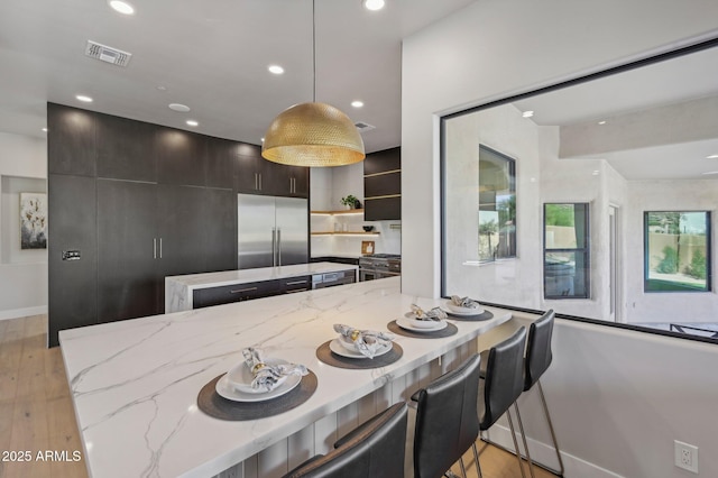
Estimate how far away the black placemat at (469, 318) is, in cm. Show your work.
Edge pixels: (447, 318), (493, 314)
True size ≈ 26.6 cm
Size in pixels = √((493 − 447)² + (318 − 314)²) = 46 px
Focal length ≈ 330 px
Distance = focal length × true size / size in pixels = 330 × 26.6 / 46 = 190.8 cm
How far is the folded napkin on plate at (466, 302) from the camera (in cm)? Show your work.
Edge pixels: (450, 300), (477, 303)
True size ≈ 16.5 cm
Size in pixels = √((477 − 450)² + (303 − 300)²) = 27 px
Distance = focal length × true size / size in pixels = 330 × 16.5 / 27 = 201.7 cm
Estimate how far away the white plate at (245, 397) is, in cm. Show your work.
Edge pixels: (214, 386), (296, 387)
True size ≈ 24.6 cm
Size in pixels = √((296 − 214)² + (387 − 386)²) = 82 px
Distance = focal length × true size / size in pixels = 330 × 24.6 / 82 = 99.0 cm
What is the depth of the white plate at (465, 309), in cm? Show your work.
Edge pixels: (445, 309), (484, 310)
True size ≈ 22.7 cm
Size in pixels = √((484 − 445)² + (310 − 309)²) = 39 px
Distance = focal length × true size / size in pixels = 330 × 22.7 / 39 = 192.1 cm
